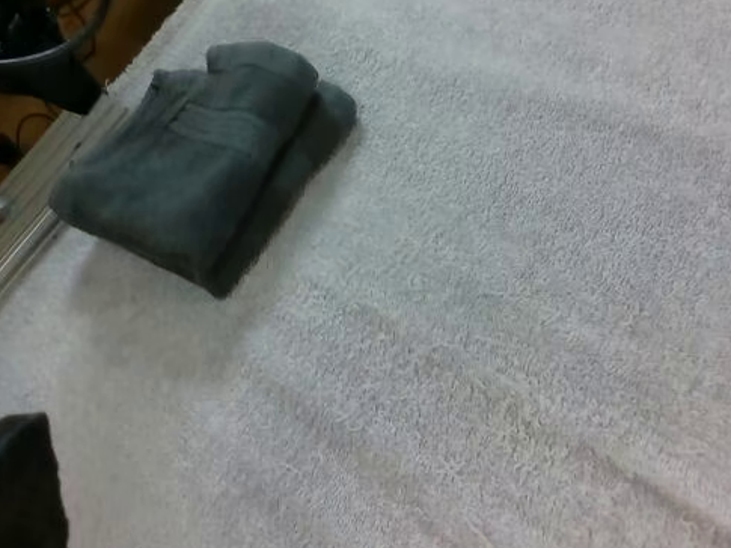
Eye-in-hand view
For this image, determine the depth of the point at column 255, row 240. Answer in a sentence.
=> From where the picture was taken, the point at column 255, row 240 is about 0.568 m away.
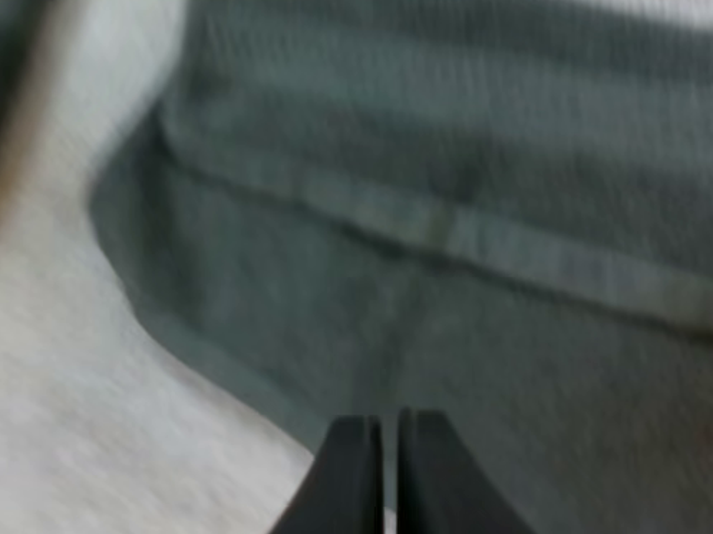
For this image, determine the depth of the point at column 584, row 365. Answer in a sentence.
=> From where the picture was taken, the point at column 584, row 365 is about 0.285 m away.
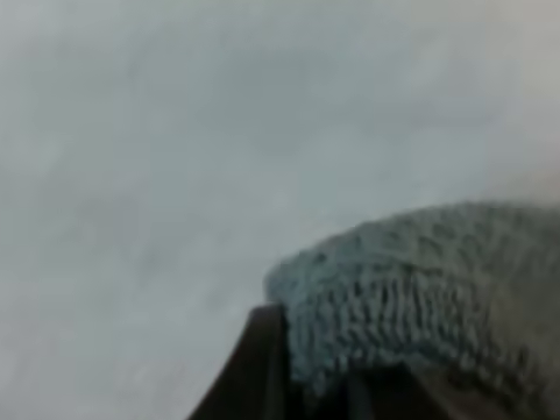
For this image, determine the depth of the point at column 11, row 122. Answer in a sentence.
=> From where the picture was taken, the point at column 11, row 122 is about 0.498 m away.
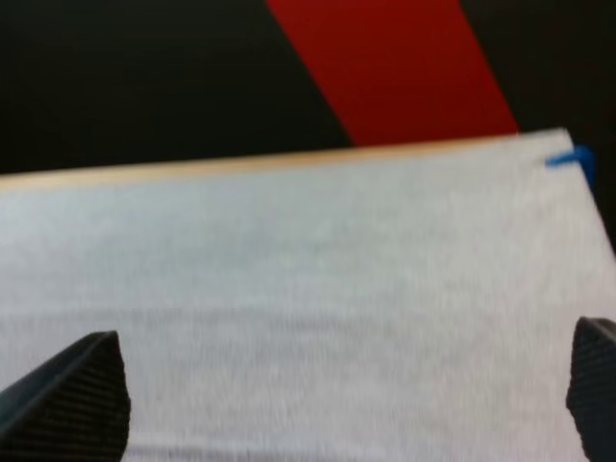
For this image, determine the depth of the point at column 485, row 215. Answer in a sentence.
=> From where the picture was taken, the point at column 485, row 215 is about 0.639 m away.
